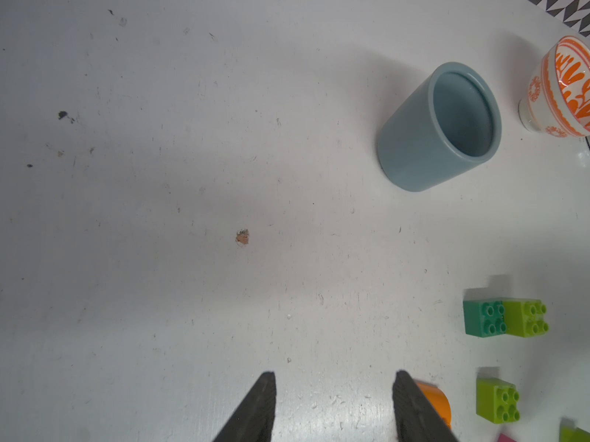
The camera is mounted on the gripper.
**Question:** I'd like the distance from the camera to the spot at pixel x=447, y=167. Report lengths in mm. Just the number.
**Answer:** 185

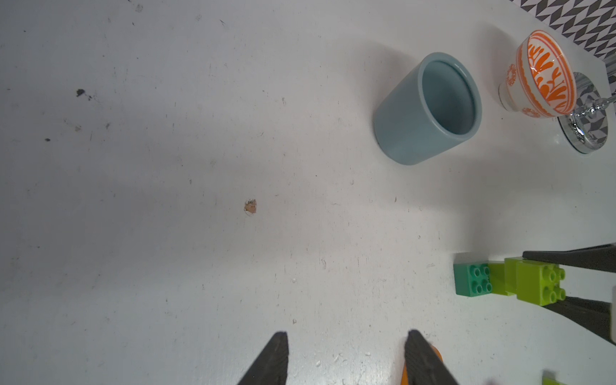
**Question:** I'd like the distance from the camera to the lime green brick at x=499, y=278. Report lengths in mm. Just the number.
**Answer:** 238

